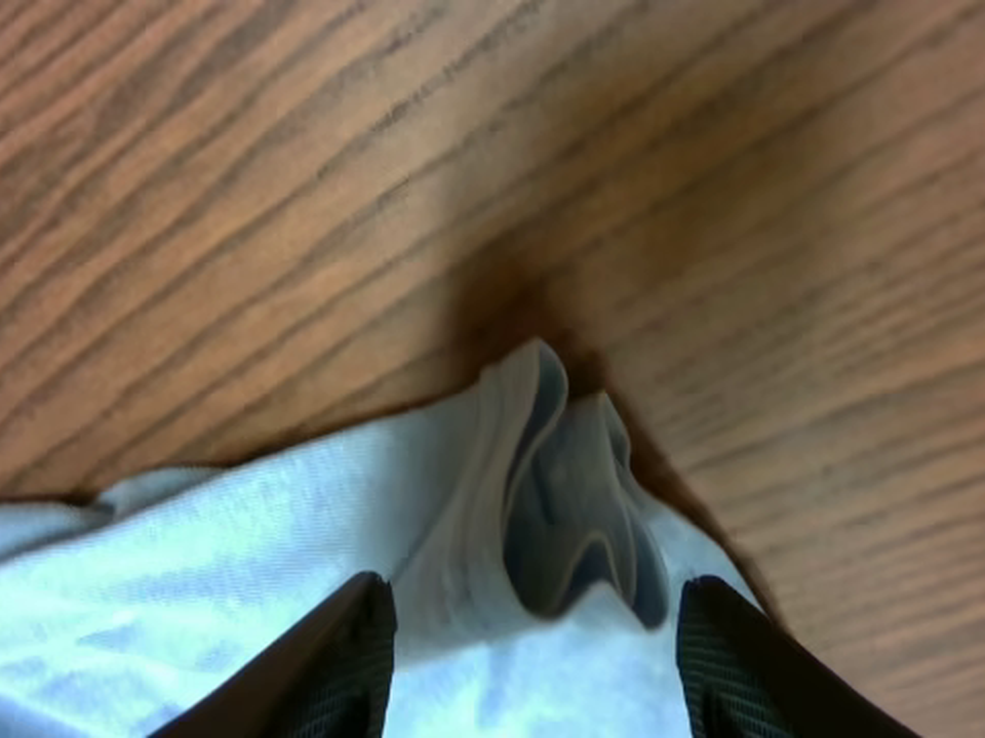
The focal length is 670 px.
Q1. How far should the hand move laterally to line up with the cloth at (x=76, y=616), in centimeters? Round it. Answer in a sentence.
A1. Measured sideways from the fingers, the position of the cloth at (x=76, y=616) is 11 cm left.

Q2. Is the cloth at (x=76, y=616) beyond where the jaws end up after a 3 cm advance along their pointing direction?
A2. Yep.

